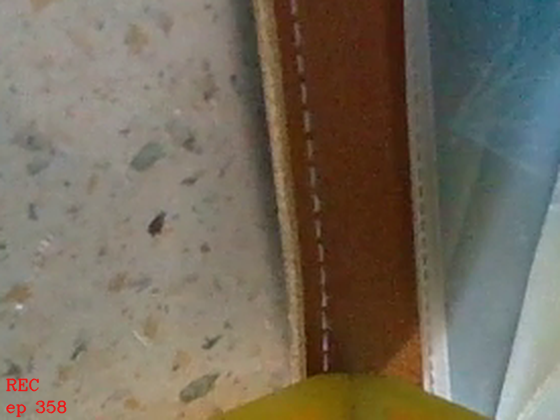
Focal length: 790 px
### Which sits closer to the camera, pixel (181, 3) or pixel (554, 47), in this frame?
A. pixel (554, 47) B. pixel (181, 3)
B.

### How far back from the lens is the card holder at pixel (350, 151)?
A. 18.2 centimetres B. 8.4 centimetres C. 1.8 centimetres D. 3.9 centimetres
B.

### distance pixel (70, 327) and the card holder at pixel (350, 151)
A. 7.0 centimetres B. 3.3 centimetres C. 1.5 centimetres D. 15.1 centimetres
B.

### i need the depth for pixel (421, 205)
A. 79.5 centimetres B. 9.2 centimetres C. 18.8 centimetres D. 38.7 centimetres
B.

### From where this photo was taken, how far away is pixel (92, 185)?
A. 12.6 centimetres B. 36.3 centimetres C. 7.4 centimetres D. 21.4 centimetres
C.

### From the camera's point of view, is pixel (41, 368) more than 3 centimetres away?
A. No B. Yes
B.

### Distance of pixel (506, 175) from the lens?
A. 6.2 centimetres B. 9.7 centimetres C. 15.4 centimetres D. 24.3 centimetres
B.

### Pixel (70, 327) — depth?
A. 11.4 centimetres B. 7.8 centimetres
B.

